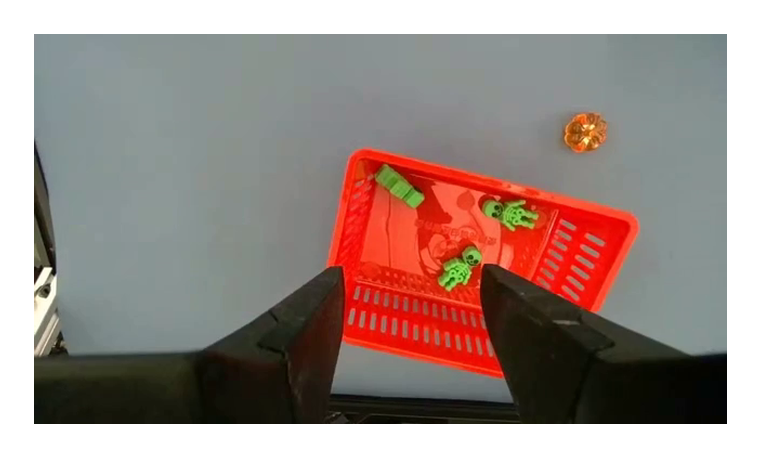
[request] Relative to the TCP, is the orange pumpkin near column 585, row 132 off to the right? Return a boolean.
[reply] True
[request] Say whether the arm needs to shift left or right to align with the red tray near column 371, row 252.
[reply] Left.
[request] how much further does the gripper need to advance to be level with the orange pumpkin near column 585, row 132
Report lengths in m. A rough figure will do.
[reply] 0.12 m.
